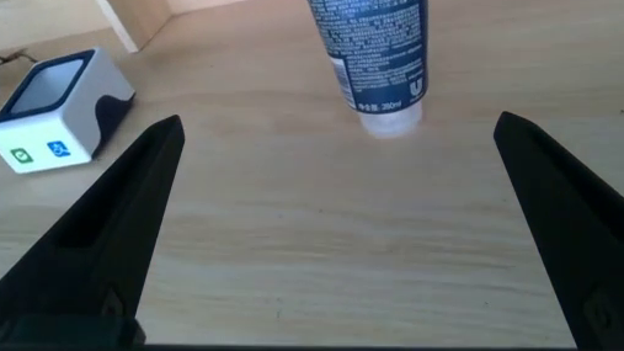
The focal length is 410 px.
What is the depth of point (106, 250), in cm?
7.3
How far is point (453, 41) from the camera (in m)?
0.350
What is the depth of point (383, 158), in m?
0.276
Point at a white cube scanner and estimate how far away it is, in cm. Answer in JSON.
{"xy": [63, 112], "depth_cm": 35.2}
